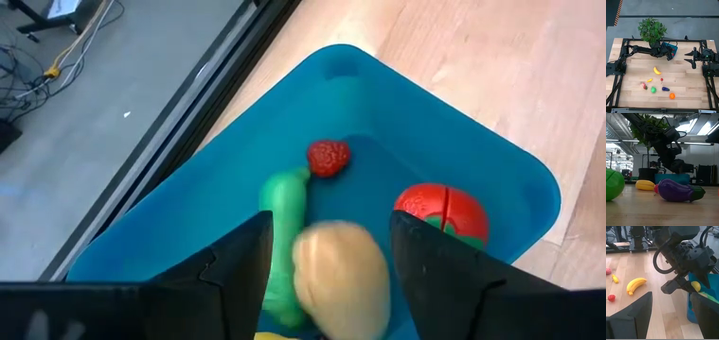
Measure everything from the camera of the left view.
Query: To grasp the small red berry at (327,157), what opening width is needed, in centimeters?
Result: 2.5 centimeters.
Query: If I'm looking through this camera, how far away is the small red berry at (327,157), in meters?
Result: 0.184 meters.
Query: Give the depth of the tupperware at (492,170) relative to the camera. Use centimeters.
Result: 11.5 centimeters.
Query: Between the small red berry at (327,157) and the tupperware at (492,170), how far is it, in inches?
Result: 3.5 inches.
